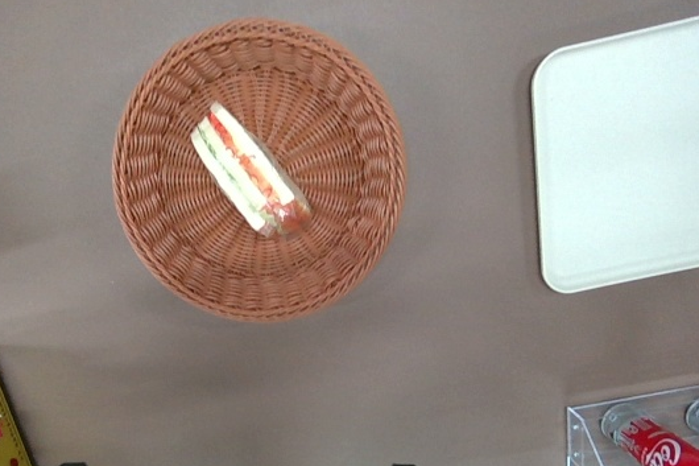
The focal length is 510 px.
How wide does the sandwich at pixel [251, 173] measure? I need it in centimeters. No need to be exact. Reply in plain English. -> The width of the sandwich at pixel [251, 173] is 5 cm.
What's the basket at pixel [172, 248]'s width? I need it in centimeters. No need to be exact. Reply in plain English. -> The width of the basket at pixel [172, 248] is 29 cm.
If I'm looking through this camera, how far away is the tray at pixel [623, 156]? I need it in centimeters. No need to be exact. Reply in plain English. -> The range from the camera to the tray at pixel [623, 156] is 56 cm.
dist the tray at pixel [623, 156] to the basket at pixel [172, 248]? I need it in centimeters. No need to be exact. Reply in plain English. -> The real-world distance between the tray at pixel [623, 156] and the basket at pixel [172, 248] is approximately 50 cm.
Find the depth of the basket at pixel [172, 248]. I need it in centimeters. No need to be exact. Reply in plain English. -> The depth of the basket at pixel [172, 248] is 56 cm.
